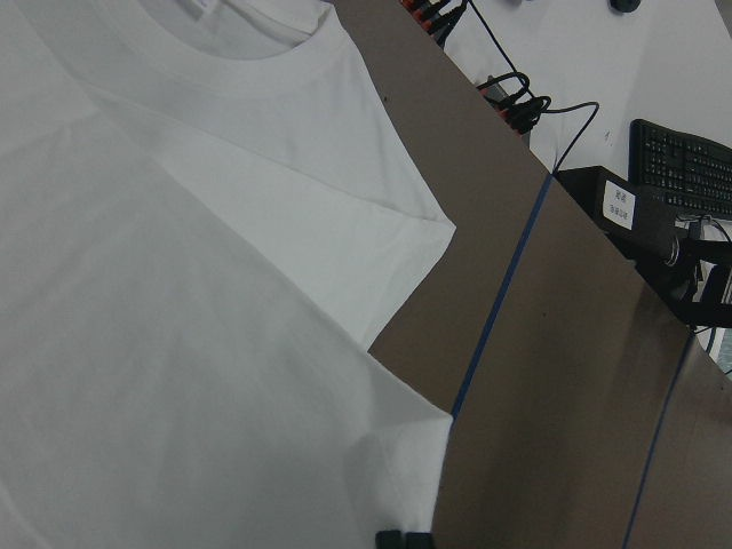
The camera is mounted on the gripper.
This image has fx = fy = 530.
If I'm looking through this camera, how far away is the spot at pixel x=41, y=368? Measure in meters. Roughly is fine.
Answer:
0.29 meters
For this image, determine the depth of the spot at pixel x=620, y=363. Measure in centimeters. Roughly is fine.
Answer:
68 centimeters
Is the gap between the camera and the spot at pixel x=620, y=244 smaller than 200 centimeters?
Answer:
Yes
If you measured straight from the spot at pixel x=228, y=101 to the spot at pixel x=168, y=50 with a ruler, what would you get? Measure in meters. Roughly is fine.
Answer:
0.05 meters
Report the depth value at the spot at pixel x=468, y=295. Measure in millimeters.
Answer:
506 millimeters
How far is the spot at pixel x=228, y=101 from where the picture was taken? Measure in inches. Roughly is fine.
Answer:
14 inches
